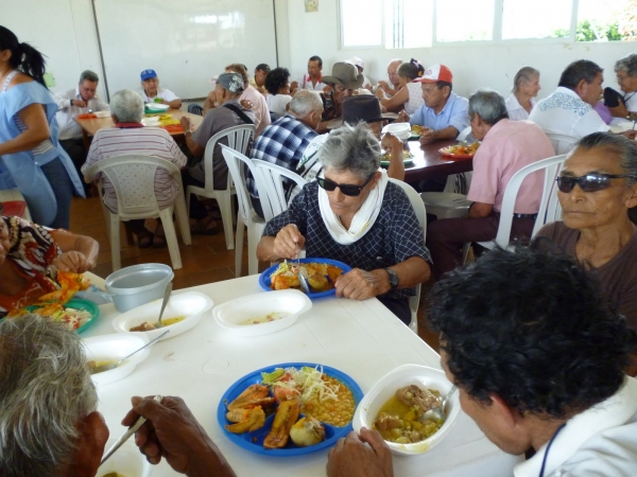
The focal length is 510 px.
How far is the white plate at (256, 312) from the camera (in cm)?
159.2
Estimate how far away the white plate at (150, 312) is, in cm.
156.8
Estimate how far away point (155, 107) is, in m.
6.281
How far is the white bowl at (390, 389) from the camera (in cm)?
114.3
